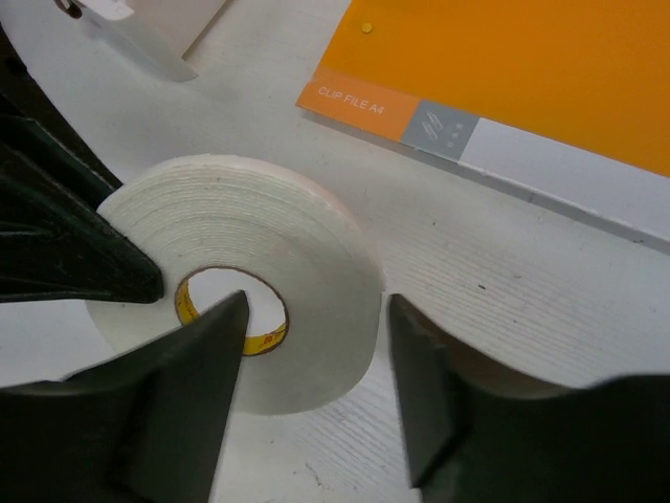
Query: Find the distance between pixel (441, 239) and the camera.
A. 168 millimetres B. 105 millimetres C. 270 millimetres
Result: C
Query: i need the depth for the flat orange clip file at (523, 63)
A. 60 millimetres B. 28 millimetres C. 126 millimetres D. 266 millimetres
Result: D
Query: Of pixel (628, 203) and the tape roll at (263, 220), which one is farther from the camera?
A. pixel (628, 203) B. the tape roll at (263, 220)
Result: A
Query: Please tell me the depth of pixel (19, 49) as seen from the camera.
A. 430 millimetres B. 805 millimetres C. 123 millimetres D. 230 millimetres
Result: A
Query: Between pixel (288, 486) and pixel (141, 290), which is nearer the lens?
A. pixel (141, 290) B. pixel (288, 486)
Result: A
